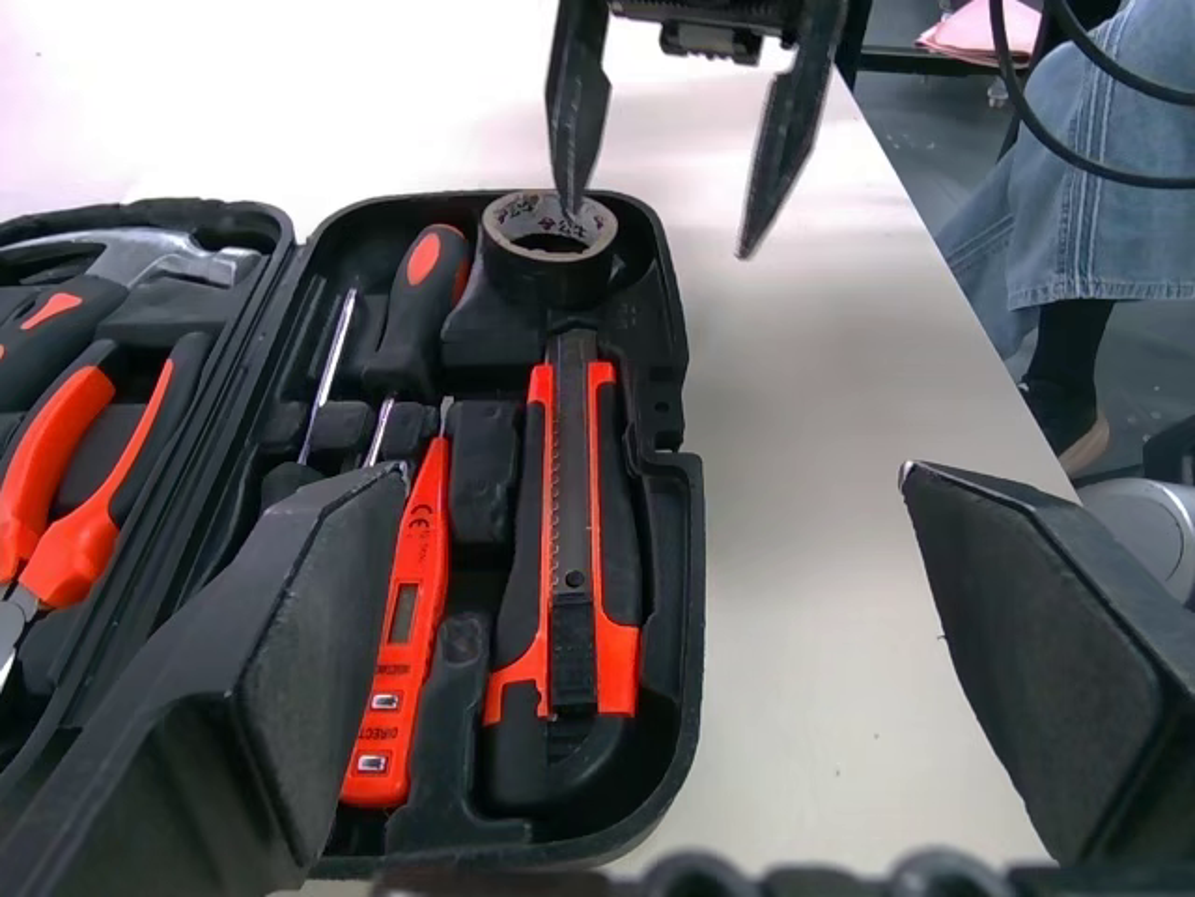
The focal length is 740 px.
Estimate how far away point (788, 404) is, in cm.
25.8
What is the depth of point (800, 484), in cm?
23.6
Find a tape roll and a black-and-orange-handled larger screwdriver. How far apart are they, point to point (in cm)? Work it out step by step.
Tape roll: pixel (546, 256), depth ~ 25.9 cm
Black-and-orange-handled larger screwdriver: pixel (562, 696), depth ~ 17.5 cm
Offset across the image ~ 12.6 cm
Depth offset = 25.9 - 17.5 = 8.4 cm
Straight-line distance = sqrt(offset across the image**2 + depth offset**2) = sqrt(12.6**2 + 8.4**2) = 15.1 cm
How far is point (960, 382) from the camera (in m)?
0.266
